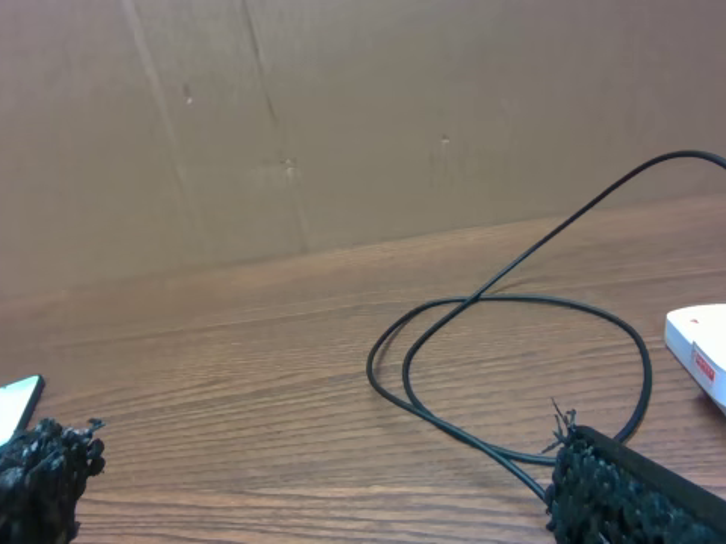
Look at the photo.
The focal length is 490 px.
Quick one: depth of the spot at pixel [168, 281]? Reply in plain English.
The spot at pixel [168, 281] has a depth from the camera of 0.656 m.
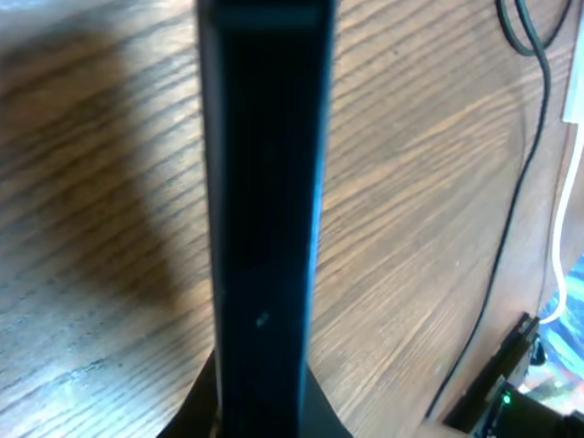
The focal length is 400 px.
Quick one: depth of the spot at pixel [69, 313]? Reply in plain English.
The spot at pixel [69, 313] has a depth from the camera of 0.131 m.
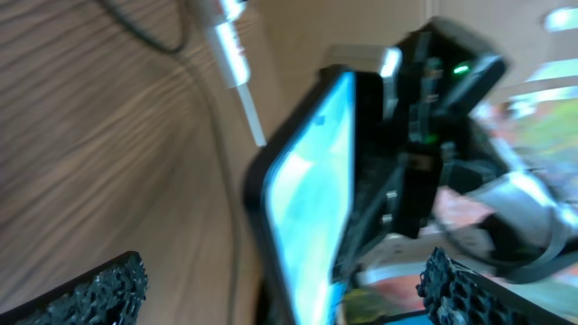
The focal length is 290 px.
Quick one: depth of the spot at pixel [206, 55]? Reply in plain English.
The spot at pixel [206, 55] has a depth from the camera of 0.433 m.
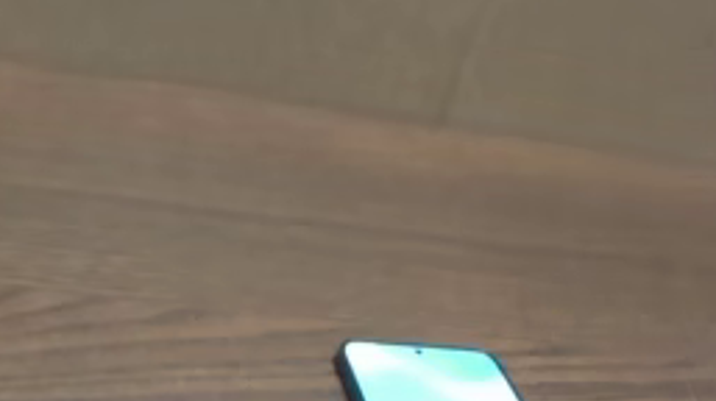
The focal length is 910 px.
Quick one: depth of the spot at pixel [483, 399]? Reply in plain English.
The spot at pixel [483, 399] has a depth from the camera of 0.401 m.
